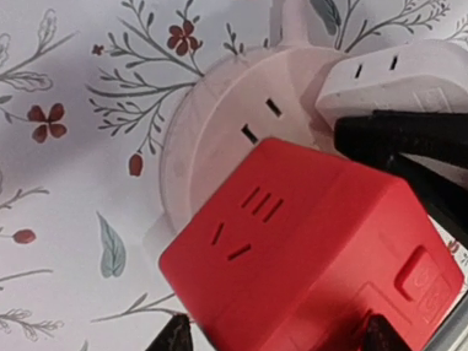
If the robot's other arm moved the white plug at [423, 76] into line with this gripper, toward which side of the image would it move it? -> left
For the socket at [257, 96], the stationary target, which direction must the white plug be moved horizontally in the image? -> left
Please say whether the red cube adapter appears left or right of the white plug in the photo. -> left
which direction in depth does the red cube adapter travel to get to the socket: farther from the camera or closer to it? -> farther
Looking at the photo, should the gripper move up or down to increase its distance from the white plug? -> down
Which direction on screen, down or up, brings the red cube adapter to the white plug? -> up
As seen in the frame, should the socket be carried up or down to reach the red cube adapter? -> down
